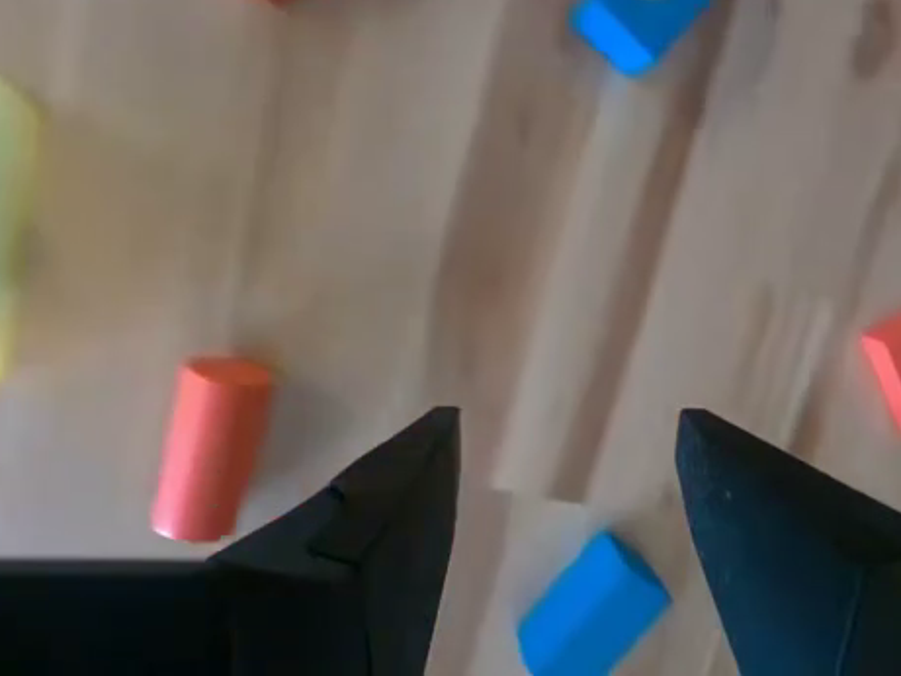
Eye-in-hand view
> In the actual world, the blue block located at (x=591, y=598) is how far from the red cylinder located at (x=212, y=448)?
approximately 15.5 cm
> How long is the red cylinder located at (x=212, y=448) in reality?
approximately 6.5 cm
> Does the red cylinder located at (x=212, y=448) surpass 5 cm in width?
no
